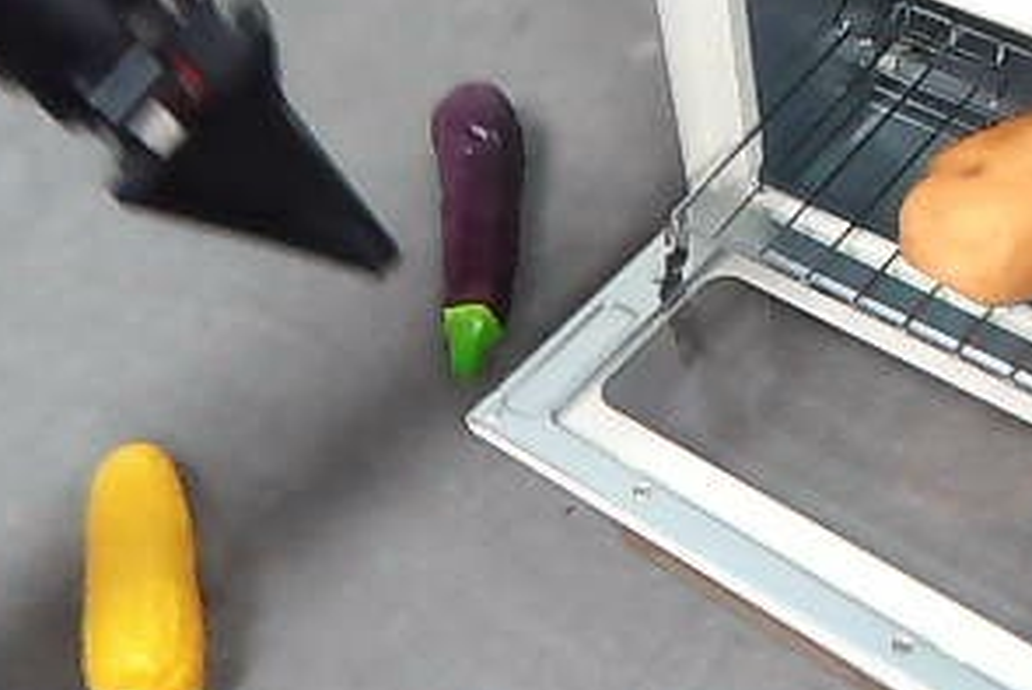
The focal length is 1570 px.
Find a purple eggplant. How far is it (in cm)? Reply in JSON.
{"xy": [477, 131], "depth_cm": 75.4}
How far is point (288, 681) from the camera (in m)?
0.64
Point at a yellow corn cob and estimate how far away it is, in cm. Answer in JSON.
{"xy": [138, 646], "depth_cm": 61.2}
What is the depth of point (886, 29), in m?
0.69
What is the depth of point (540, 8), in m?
0.86
